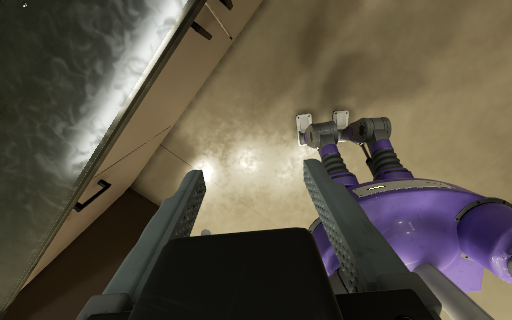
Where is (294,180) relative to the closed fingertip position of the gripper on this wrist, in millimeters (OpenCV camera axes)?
(237, 114, 1282)

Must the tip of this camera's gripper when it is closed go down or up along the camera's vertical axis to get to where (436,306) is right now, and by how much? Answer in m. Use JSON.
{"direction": "down", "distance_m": 0.028}

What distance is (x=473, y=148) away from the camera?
138.7cm

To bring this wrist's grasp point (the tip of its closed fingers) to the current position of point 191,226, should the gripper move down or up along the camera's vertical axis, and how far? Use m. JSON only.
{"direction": "down", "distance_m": 0.026}

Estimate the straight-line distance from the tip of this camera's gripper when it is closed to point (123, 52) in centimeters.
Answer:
34.1

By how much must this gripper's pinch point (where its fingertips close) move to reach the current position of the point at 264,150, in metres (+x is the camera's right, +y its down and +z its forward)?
(0.051, -0.066, 1.212)

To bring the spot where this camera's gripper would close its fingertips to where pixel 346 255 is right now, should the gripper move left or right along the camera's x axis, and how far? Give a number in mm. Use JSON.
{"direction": "right", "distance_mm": 35}

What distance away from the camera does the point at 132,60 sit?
377 mm

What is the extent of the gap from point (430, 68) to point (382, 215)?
1076 millimetres

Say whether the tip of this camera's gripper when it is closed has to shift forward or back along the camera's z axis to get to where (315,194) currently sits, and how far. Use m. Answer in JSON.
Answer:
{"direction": "back", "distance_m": 0.037}

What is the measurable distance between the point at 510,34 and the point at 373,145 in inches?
41.20

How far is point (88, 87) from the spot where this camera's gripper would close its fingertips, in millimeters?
376

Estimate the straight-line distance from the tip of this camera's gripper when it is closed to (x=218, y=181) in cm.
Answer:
130.5

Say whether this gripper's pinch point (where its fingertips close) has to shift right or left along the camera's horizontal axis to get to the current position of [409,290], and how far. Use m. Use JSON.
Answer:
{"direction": "right", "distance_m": 0.038}

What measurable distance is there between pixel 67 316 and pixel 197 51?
97.2 centimetres

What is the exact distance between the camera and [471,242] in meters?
0.535

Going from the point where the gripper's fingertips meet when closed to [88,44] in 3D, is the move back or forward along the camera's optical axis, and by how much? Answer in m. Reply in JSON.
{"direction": "forward", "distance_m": 0.200}

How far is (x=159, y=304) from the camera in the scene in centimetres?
3.6

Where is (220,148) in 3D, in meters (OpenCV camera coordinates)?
(-0.205, -0.066, 1.373)

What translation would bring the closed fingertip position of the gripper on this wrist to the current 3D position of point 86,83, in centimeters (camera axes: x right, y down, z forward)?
(-27.5, -13.6, 22.0)
